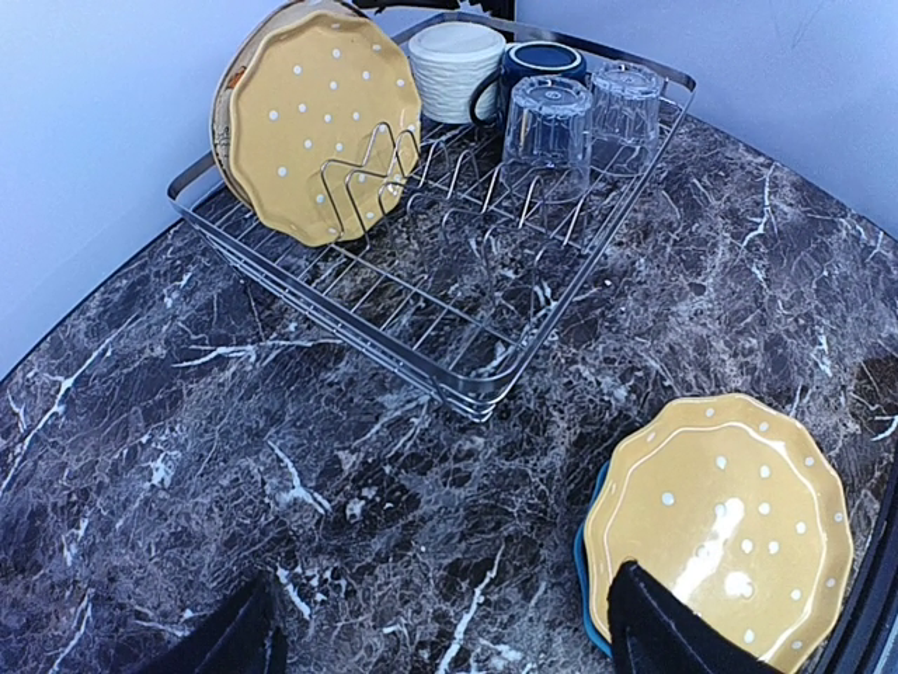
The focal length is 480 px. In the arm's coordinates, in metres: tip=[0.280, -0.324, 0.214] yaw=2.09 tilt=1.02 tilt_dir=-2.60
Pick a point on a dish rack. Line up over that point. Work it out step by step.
Dish rack: pixel (451, 294)
Where the gripper would land: (462, 617)
Error right in the picture ≈ 0.000 m
Error up in the picture ≈ 0.243 m
Picture right, in the arm's axes = (cos(yaw), sin(yaw)) = (cos(2.09), sin(2.09)) = (-0.496, 0.868)
Picture up, in the arm's axes = (-sin(yaw), cos(yaw)) = (-0.868, -0.496)
Move = error right × picture right + error up × picture up = 0.000 × (-0.496, 0.868) + 0.243 × (-0.868, -0.496) = (-0.211, -0.121) m
Goal = tip + move = (0.280, -0.324) + (-0.211, -0.121) = (0.069, -0.445) m
Distance to move = √((-0.211)² + (-0.121)²) = 0.243 m
Lined up already (within 0.02 m)? 0.243 ≥ 0.02, so no
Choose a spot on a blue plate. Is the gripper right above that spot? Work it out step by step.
Blue plate: pixel (597, 638)
Where the gripper would land: (462, 617)
Error right in the picture ≈ 0.074 m
Error up in the picture ≈ -0.019 m
Picture right, in the arm's axes = (cos(yaw), sin(yaw)) = (cos(2.09), sin(2.09)) = (-0.496, 0.868)
Picture up, in the arm's axes = (-sin(yaw), cos(yaw)) = (-0.868, -0.496)
Move = error right × picture right + error up × picture up = 0.074 × (-0.496, 0.868) + (-0.019) × (-0.868, -0.496) = (-0.020, 0.074) m
Goal = tip + move = (0.280, -0.324) + (-0.020, 0.074) = (0.260, -0.250) m
Distance to move = √((-0.020)² + 0.074²) = 0.077 m
Lined up (within 0.02 m)? 0.077 ≥ 0.02, so no
